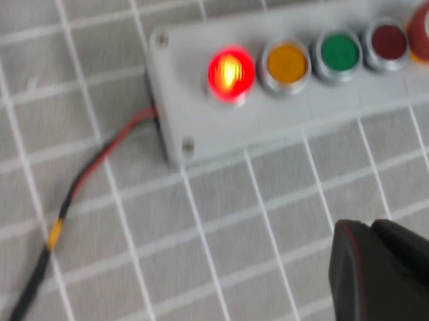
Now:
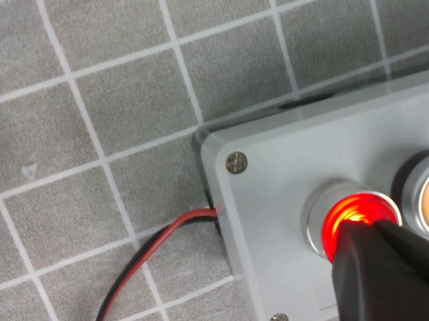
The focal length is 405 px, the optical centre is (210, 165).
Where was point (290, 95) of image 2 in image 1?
hidden
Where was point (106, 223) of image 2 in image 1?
[81, 128]
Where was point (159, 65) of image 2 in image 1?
[125, 25]
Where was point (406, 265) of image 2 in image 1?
on the gripper
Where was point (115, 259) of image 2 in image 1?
[85, 155]
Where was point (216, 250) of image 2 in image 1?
[160, 156]
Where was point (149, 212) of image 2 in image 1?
[112, 123]
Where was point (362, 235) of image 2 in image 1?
on the gripper
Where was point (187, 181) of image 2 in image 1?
[140, 104]
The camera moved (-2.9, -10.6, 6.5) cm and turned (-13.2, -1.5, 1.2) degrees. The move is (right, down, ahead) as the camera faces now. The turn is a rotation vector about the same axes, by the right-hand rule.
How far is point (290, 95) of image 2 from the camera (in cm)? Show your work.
Match in image 1: hidden, so can't triangulate
Depth ≈ 18.3 cm
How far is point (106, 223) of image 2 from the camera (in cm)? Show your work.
Match in image 1: (81, 128)
Lens distortion: small
Corrected for the turn = (81, 128) rotated by (13.2, 1.5, -1.2) degrees = (85, 34)
Disparity in y = 34 - 223 = -189 px
Pixels from centre = 34 - 165 = -131 px
Depth = (focal length × move down - pixels from centre × move ahead) / disparity = (405 × (-10.6) - (-131) × 6.5) / (-189) = (-4293 - (-851.5)) / (-189) = -3441.5 / (-189) = 18.2 cm
